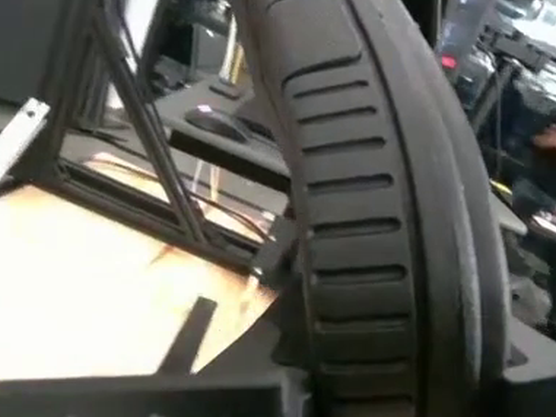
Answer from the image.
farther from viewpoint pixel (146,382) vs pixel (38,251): pixel (38,251)
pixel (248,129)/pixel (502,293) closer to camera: pixel (502,293)
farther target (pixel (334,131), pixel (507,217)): pixel (507,217)
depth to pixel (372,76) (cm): 6.3
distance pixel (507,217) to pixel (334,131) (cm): 102.4
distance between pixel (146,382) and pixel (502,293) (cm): 4.7
